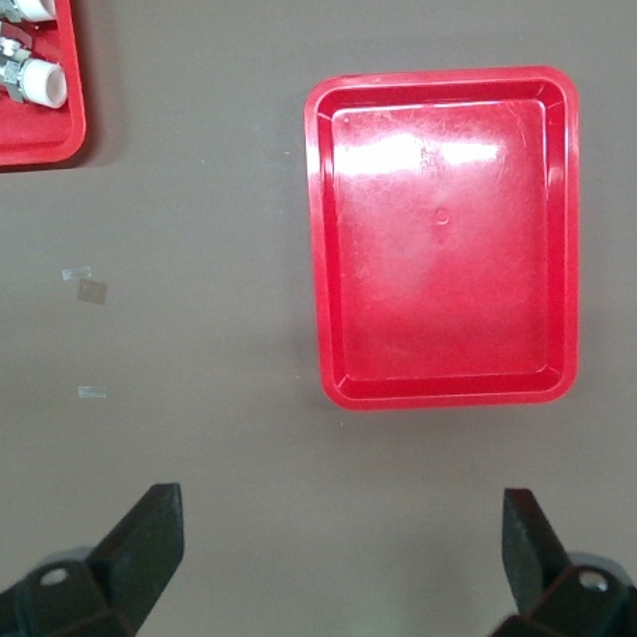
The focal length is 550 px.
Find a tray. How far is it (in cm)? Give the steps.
Position in the image: (444, 171)
Edge pixels: (439, 72), (454, 405)
Apparent size = √((454 − 439)² + (405 − 72)²) = 333 px
Actual size ≈ 32.8 cm
Distance = focal length × actual size / apparent size = 550 × 32.8 / 333 = 54.2 cm
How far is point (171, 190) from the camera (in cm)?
56.6
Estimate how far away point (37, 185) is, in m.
0.57
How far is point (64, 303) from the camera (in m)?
0.58
